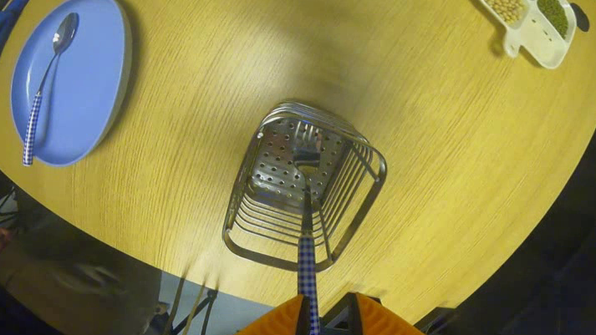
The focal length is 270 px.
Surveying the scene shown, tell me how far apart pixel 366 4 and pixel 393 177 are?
19.0 cm

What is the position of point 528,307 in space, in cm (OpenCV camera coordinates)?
(37.1, 25.8, 26.8)

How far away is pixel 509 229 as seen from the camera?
11.24 inches

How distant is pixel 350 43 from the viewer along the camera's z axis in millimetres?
209

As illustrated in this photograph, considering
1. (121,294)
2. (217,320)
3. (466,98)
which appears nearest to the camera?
(466,98)

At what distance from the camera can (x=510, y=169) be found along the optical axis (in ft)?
0.828

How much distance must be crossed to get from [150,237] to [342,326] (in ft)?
0.921

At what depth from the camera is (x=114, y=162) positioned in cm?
24.1

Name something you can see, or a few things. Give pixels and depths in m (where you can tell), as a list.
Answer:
- metal fork (307, 246)
- round blue plate (72, 78)
- light wood-grain table (427, 98): 0.225 m
- steel wire cutlery holder (295, 184)

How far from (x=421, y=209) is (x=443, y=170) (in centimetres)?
5.4

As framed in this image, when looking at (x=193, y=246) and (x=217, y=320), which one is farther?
(x=217, y=320)

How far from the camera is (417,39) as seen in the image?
0.674 ft

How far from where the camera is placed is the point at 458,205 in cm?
26.8

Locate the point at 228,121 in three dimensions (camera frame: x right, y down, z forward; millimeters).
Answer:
(-61, -46, 232)

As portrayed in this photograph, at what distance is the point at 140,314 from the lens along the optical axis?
0.367 metres

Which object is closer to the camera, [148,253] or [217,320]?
[148,253]

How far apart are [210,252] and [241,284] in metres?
0.064

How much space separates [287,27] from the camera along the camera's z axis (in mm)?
203
